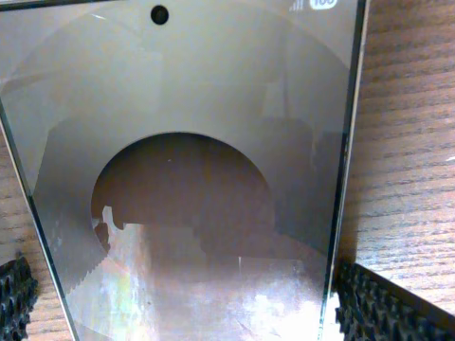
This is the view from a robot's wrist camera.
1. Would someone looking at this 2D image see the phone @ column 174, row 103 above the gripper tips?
yes
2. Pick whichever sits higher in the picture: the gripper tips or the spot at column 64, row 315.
the gripper tips
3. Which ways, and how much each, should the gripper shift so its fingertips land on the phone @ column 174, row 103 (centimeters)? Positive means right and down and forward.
(-0.3, -5.6, -0.3)
